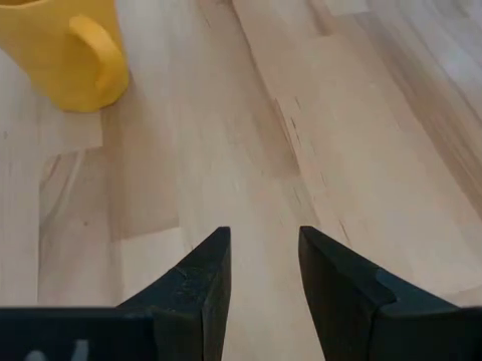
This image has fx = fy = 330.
- Shift needed to aim at the mug, excluding any forward motion? Round it. Spell it out.
- left twelve centimetres, up seven centimetres
- Is the gripper going to be short of the mug even after moving 8 centimetres in the direction it points?
- yes
